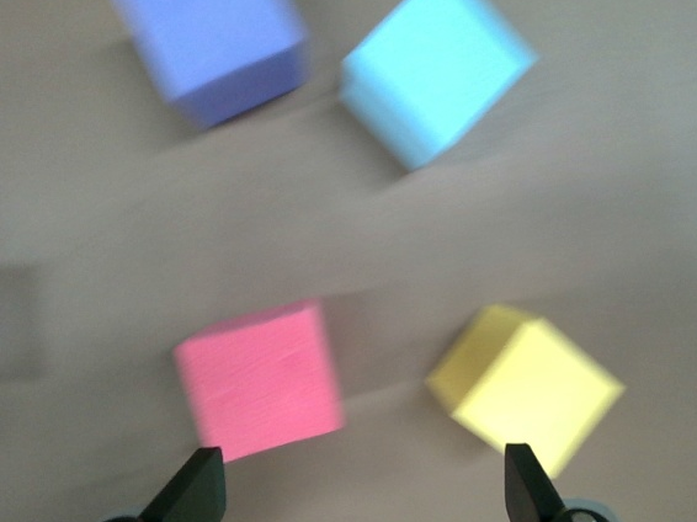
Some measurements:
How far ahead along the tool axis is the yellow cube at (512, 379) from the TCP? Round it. 8 cm
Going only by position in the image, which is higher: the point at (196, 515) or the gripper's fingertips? the gripper's fingertips
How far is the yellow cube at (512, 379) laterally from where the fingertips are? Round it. right: 7 cm
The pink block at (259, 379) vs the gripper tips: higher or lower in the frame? higher
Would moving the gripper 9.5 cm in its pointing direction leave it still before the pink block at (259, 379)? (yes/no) no
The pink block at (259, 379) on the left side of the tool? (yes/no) yes
